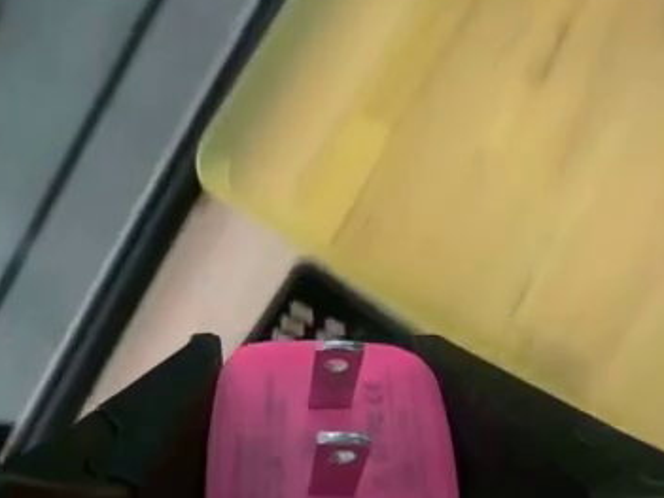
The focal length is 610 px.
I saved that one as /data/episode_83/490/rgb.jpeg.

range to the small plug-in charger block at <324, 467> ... 78 mm
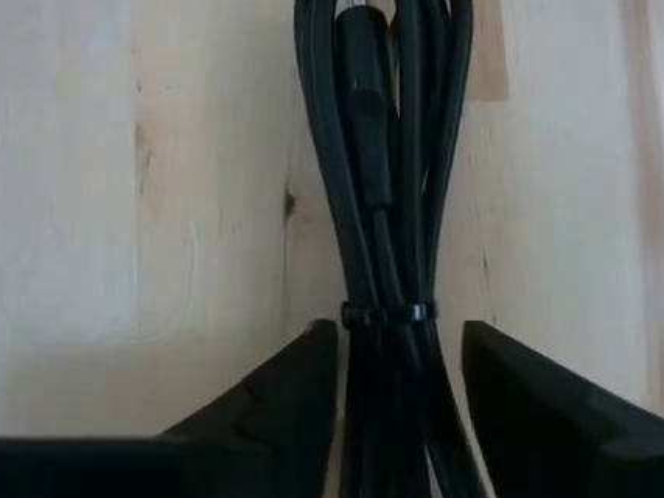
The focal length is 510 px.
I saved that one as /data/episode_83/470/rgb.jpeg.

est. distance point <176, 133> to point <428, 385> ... 78 mm
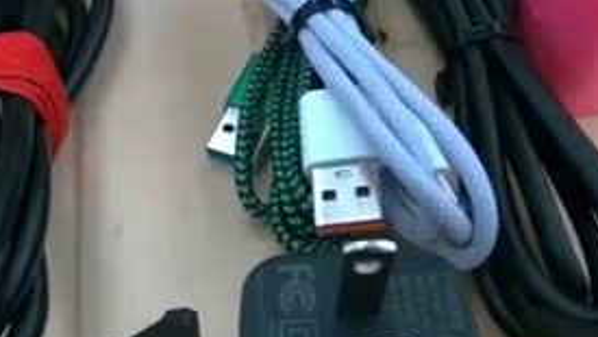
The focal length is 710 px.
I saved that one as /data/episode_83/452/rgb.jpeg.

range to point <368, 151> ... 127 mm
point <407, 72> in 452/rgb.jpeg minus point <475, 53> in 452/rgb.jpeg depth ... 23 mm
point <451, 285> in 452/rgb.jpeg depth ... 97 mm
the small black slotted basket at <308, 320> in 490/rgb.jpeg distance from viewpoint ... 234 mm
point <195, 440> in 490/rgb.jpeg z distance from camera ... 82 mm
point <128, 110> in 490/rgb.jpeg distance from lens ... 1788 mm
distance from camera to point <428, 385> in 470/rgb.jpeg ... 95 mm
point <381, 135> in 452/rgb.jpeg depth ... 121 mm
